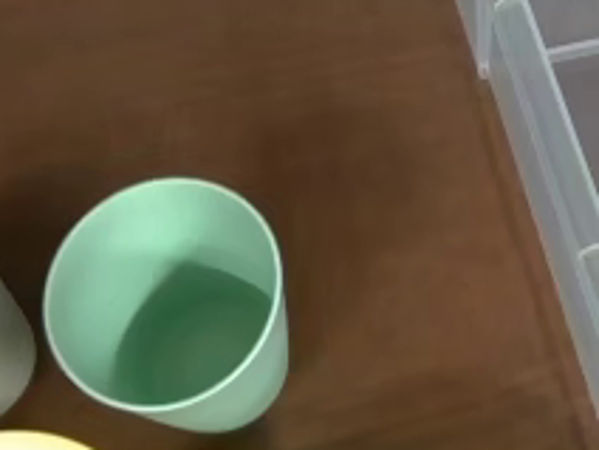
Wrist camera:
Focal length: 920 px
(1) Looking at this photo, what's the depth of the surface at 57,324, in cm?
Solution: Estimated at 30.0 cm.
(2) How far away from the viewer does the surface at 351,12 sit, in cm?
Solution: The surface at 351,12 sits about 43.6 cm away.
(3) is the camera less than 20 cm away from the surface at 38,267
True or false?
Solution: false
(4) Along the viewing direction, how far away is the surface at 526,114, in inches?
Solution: Estimated at 10.1 in.
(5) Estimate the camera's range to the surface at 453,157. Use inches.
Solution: I'd say 15.6 in.
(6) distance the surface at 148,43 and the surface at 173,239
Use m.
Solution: 0.142 m or so.
